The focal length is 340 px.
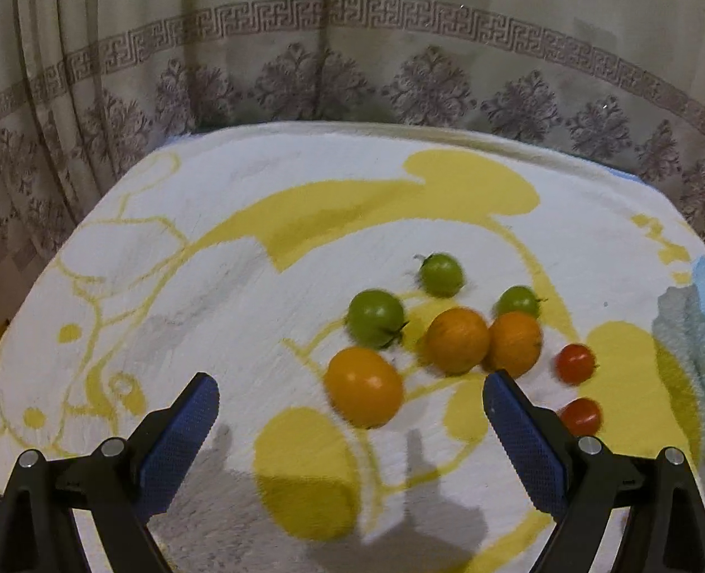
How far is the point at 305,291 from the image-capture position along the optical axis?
9.17 inches

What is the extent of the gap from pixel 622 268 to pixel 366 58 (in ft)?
1.31

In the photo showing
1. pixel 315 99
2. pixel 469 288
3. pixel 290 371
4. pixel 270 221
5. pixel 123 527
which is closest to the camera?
pixel 123 527

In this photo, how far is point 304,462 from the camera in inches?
6.29

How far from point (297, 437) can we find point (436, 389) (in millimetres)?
85

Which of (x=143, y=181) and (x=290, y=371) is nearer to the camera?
(x=290, y=371)

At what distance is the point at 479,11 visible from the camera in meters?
0.33

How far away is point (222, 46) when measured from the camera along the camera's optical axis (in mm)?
369

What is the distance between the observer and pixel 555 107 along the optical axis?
41.6cm

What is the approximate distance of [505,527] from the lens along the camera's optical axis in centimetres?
13.6

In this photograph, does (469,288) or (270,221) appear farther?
(270,221)

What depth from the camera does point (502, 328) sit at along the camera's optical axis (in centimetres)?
19.0

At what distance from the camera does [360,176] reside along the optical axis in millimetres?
330

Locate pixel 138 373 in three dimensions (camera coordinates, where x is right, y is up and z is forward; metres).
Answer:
(-0.133, -0.055, 0.180)

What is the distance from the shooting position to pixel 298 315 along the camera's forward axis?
22.1 centimetres

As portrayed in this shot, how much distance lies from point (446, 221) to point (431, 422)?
0.589ft

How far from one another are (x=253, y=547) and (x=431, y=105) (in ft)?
1.78

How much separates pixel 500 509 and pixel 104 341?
10.54 inches

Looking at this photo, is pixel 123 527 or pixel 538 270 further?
pixel 538 270

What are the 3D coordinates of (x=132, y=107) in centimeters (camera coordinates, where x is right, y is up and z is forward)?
(-28.9, 23.3, 33.7)

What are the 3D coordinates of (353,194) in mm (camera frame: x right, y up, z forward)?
(1, 83, 303)

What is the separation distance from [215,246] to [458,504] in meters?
0.24

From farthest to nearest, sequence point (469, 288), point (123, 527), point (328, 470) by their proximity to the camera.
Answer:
point (469, 288), point (328, 470), point (123, 527)
